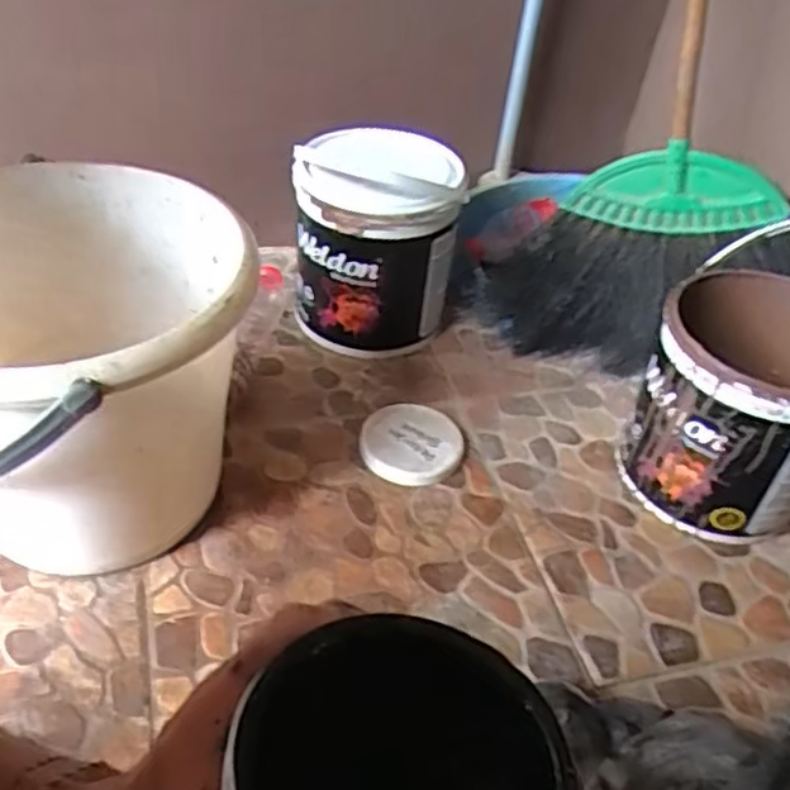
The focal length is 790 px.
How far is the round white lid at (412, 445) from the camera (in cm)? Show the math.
Edges: (358, 445), (466, 445)
Real span ≈ 10.7 cm
Span in the image = 466 − 358 = 108 px
Depth = focal length × real span ÷ span in the image = 790 × 10.7 ÷ 108 = 78.3 cm
